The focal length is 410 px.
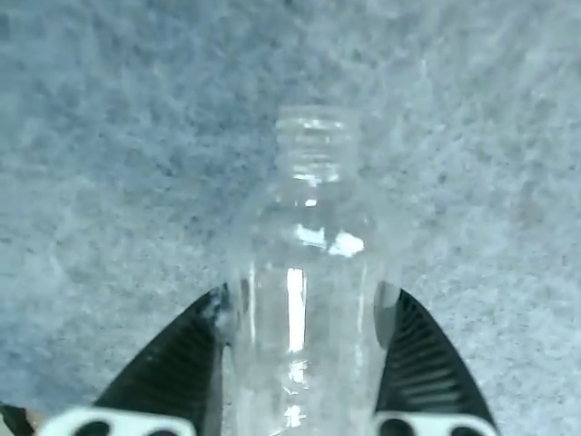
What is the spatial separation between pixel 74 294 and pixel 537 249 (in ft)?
0.511

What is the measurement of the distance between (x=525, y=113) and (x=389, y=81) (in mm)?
40

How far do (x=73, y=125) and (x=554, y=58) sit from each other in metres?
0.136

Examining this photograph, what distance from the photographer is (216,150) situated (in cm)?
12.1

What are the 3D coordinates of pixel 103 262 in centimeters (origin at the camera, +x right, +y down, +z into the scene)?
(-6.6, 1.5, 13.7)

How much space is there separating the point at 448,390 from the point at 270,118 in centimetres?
8.2

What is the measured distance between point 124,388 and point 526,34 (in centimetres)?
12.7

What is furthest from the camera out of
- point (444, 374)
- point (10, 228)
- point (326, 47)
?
point (10, 228)

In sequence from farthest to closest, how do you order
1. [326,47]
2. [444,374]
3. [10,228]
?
[10,228] → [326,47] → [444,374]

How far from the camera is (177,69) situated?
113 millimetres

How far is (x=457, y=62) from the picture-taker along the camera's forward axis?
11.1cm

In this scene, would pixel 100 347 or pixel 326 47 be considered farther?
pixel 100 347

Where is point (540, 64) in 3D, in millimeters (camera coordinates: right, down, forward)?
(65, -42, 111)

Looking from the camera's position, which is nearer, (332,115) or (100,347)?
(332,115)

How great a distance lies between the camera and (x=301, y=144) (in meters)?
0.115

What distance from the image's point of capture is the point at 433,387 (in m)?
0.085

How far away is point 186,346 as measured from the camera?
0.313 feet

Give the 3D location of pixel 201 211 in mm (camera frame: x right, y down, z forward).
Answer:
(-31, -2, 129)

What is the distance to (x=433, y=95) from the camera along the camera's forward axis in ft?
0.377

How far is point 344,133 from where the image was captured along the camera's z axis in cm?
11.6

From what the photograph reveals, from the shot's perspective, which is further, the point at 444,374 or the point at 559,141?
the point at 559,141

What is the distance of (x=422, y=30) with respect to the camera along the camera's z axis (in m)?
0.108

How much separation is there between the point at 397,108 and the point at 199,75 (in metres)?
0.056
